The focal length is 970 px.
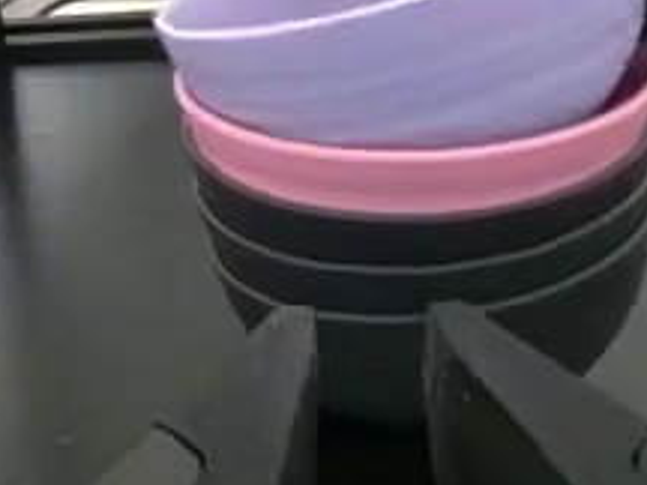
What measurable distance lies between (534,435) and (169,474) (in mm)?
28

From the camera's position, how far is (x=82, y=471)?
0.331 metres

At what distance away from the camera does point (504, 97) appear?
0.242 metres

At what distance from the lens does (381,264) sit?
25.3 centimetres

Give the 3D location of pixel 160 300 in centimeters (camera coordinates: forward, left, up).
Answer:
(42.0, 7.1, -2.5)

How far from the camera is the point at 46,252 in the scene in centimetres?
46.6

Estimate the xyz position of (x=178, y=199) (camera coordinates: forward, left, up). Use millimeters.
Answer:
(508, 77, 23)

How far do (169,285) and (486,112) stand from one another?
0.225m

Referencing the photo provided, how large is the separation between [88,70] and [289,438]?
2.215 ft

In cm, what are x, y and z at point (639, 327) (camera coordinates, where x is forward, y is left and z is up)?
(38.1, -12.0, -3.2)

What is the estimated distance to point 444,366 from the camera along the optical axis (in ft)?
0.317

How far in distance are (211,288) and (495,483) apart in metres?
0.350

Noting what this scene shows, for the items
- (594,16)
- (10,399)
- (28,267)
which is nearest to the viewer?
(594,16)

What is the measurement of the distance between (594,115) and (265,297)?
0.102 metres

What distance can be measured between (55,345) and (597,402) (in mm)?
342

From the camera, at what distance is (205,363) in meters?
0.379

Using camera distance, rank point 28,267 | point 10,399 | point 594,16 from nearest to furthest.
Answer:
point 594,16 < point 10,399 < point 28,267

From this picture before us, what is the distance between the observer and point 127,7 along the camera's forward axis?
809 millimetres

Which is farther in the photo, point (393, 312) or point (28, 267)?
point (28, 267)

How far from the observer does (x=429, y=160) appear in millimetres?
240

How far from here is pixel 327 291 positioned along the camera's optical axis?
0.845ft

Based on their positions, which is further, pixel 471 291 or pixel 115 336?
pixel 115 336

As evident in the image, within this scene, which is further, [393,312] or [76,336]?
[76,336]
